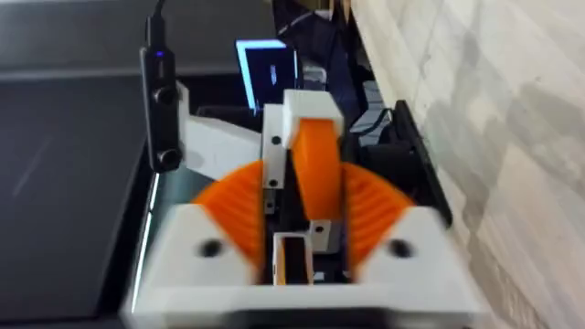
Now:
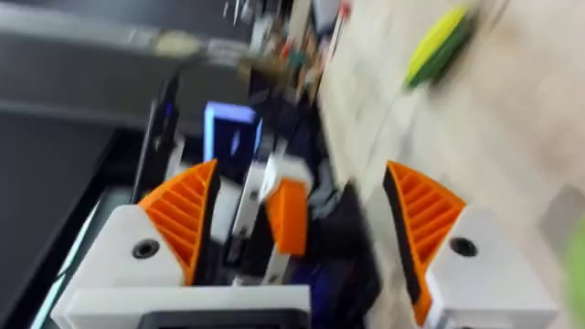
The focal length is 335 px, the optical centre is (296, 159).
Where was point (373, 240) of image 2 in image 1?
[436, 164]
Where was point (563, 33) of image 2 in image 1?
out of view
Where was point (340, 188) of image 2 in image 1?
[390, 108]
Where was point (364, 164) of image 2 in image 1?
[415, 77]
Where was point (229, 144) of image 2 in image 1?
[267, 80]
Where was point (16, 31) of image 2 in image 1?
out of view
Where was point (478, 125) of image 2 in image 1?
out of view
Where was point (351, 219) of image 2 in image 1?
[407, 145]
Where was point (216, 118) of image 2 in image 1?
[248, 55]
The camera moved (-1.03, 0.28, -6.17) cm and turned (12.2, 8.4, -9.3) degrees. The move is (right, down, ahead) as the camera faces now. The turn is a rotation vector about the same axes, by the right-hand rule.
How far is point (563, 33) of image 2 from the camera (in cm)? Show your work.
Match in image 1: out of view, so can't triangulate
Depth by eye ≈ 21.5 cm
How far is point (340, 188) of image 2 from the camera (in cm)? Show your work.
Match in image 1: (390, 108)
Lens distortion: small
Corrected for the turn = (390, 108) rotated by (-12.2, -8.4, 9.3) degrees = (339, 191)
Shift in y = 191 − 188 = 3 px, too small to triangulate
Depth by eye ≈ 64.9 cm
